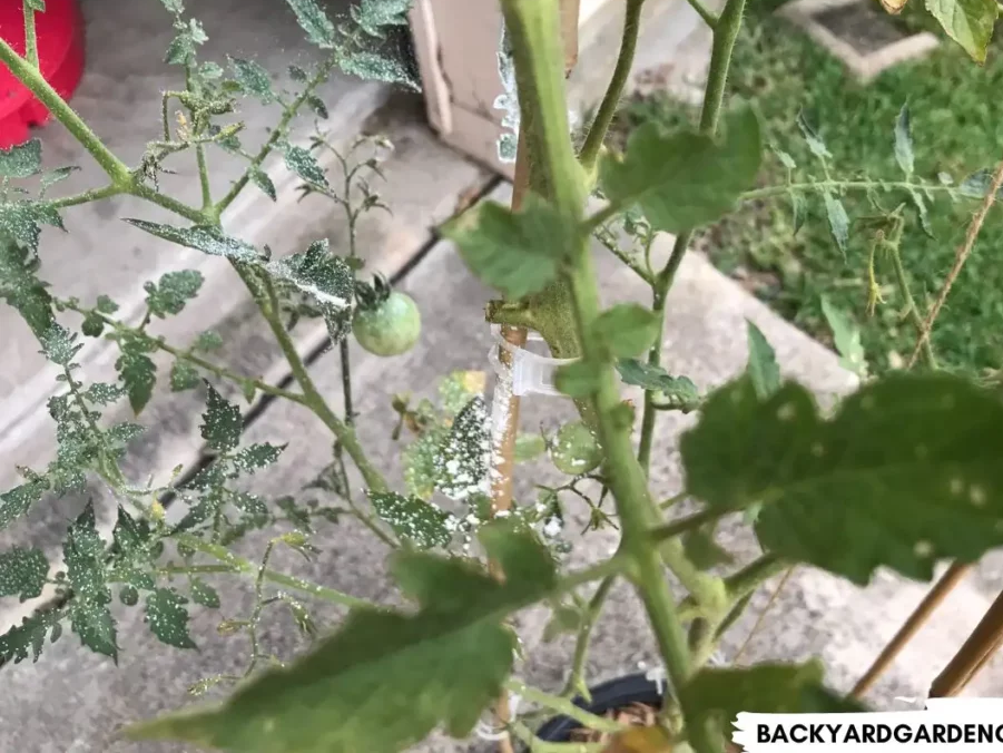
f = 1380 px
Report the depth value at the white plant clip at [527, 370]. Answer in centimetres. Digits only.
50.4

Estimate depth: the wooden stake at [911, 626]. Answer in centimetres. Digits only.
60.1

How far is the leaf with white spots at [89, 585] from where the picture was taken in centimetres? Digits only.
51.9

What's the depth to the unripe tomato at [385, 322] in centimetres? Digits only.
73.7

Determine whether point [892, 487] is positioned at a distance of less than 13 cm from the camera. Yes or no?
no

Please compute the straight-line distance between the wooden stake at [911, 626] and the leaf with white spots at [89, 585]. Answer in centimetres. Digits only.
34.0

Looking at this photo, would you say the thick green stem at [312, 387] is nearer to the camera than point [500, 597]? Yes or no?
no

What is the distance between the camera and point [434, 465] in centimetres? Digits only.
57.1

